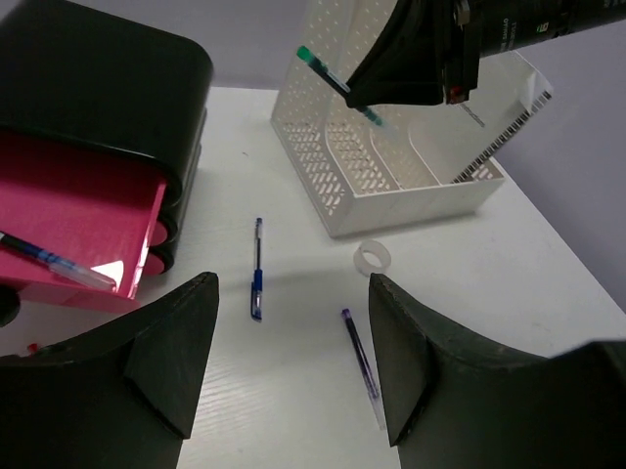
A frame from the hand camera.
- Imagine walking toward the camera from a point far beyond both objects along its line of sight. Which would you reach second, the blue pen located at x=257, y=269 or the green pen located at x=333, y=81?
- The green pen
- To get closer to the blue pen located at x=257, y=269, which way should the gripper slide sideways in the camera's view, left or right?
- Left
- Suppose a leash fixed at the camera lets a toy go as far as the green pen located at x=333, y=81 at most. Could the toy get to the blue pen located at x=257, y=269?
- No
